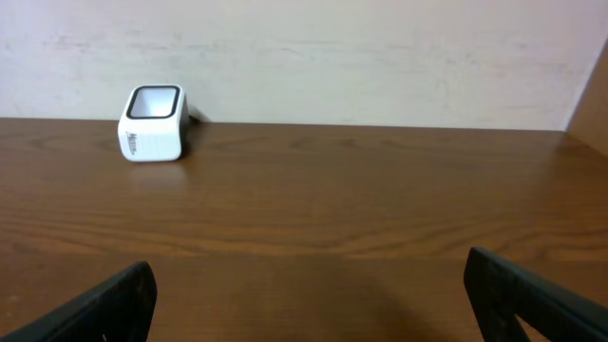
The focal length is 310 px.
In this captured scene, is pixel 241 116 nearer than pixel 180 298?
No

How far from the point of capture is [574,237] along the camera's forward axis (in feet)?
1.204

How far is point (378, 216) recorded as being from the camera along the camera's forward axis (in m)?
0.386

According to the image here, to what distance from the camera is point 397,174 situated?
1.557 ft

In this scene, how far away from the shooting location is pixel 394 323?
0.861 feet

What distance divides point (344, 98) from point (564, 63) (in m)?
0.409

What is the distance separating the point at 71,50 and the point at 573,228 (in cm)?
80.7

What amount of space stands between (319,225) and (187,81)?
381 mm

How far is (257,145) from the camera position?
0.539 metres

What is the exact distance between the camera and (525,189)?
452mm

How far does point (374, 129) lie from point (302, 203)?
0.952 ft

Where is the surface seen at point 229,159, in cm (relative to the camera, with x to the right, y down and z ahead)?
(-11.5, -1.7, 49.6)

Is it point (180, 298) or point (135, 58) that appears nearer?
point (180, 298)

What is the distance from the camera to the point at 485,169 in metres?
0.501

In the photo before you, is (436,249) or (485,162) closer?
(436,249)

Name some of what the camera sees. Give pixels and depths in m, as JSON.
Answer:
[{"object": "pale wall", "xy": [332, 47], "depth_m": 0.540}]

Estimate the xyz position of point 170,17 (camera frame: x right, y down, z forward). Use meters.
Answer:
(-0.217, -0.252, 0.507)

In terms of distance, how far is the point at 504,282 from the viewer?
7.7 centimetres
